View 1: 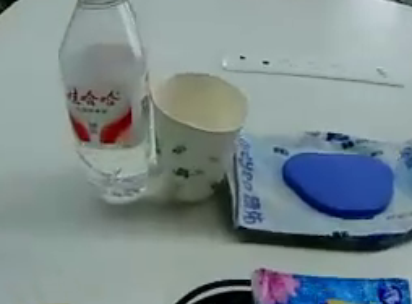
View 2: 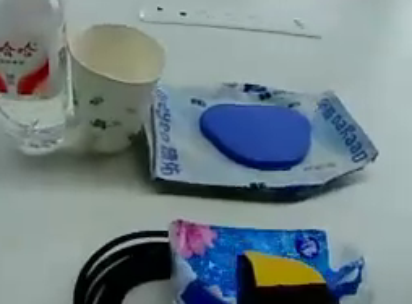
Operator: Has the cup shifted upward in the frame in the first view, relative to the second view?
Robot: no
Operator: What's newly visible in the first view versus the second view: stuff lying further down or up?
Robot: up
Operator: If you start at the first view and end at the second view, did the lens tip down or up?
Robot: down
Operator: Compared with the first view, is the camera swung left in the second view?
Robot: no
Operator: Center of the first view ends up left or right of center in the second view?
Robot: left
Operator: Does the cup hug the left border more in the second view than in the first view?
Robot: yes
